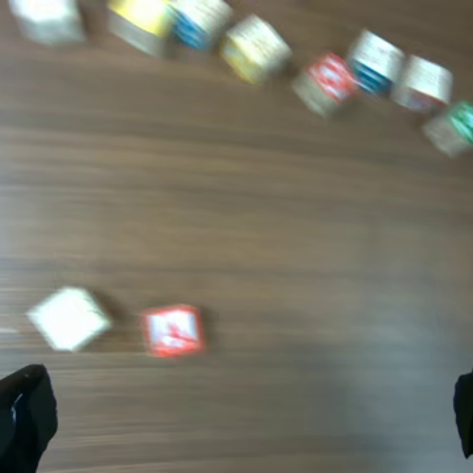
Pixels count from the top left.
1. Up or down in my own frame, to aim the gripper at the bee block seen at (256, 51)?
up
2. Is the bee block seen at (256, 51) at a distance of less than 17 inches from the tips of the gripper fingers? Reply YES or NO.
YES
